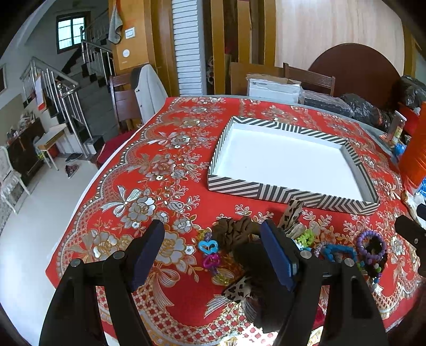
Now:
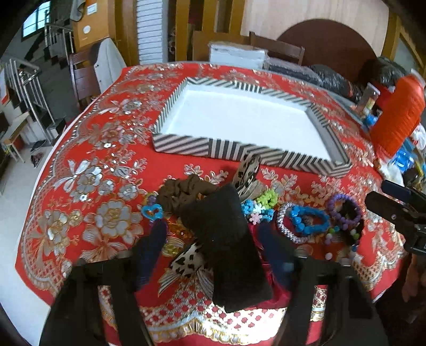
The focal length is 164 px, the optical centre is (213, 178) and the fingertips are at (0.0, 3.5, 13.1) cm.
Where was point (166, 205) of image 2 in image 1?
[220, 241]
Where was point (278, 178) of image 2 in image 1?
[315, 218]
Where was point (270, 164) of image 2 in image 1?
[310, 206]
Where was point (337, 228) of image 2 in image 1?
[362, 263]
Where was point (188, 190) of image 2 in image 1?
[241, 230]
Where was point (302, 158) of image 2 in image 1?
[337, 200]
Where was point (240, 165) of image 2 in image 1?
[285, 209]
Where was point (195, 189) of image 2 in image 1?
[247, 229]
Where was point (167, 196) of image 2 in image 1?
[222, 234]
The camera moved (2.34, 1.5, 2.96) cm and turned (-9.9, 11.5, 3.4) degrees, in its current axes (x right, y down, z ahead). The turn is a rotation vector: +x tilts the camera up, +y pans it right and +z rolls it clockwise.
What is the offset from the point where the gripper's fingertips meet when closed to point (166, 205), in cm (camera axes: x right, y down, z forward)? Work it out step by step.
Match in image 1: (220, 241)
Lens distortion: too large to triangulate
Estimated depth ≈ 16.9 cm
Right of the camera ≈ -5.1 cm
Down from the camera ≈ 2.8 cm
Offset = (right, down, depth) - fingertips = (-5.1, 2.8, 16.9) - (0.0, 3.5, 13.1) = (-5.1, -0.7, 3.8) cm
Would the fingertips close on that exact spot? no
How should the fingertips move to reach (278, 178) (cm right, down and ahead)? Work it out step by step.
Match in image 1: (315, 218)
Lens distortion: too large to triangulate
Estimated depth ≈ 22.4 cm
Right of the camera ≈ 9.4 cm
Down from the camera ≈ -0.1 cm
Offset = (right, down, depth) - fingertips = (9.4, -0.1, 22.4) - (0.0, 3.5, 13.1) = (9.4, -3.6, 9.3) cm
Would the fingertips close on that exact spot? no
